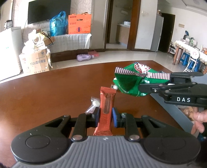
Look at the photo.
Pixel (72, 113) appears at a camera distance of 9.5 inches.
Going straight from the orange cookie bar located at (106, 108) to pixel (118, 94) covers 7.2 inches.
From the viewpoint of this photo, the table located at (51, 93) is 11.6 inches away.
The distance from the camera to the orange cookie bar located at (106, 108) is 5.7 inches.
Pixel (61, 52) has a depth from the camera of 62.5 inches.
Seen from the camera, pixel (147, 78) lies at a depth of 6.6 inches.
The estimated depth of pixel (46, 119) from the camera is 8.3 inches.
